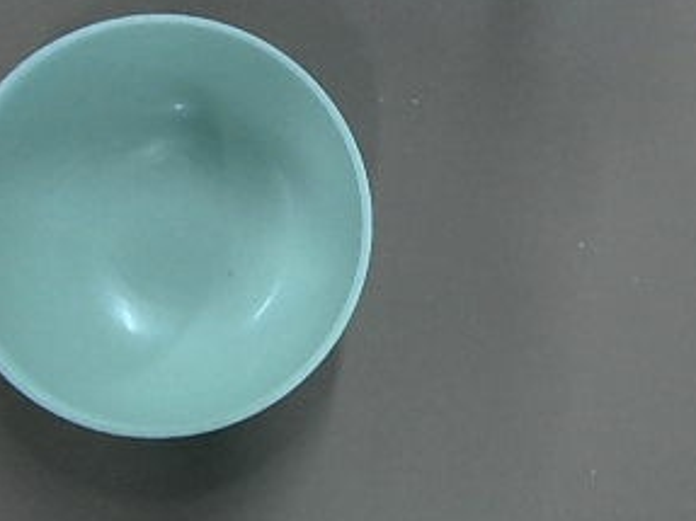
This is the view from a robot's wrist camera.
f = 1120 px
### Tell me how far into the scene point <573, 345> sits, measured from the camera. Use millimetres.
419mm

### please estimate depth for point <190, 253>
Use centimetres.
41.4cm

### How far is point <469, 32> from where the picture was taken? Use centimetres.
42.4cm

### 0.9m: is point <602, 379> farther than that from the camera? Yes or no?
no

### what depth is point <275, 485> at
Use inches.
16.4in

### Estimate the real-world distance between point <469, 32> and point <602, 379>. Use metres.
0.141m

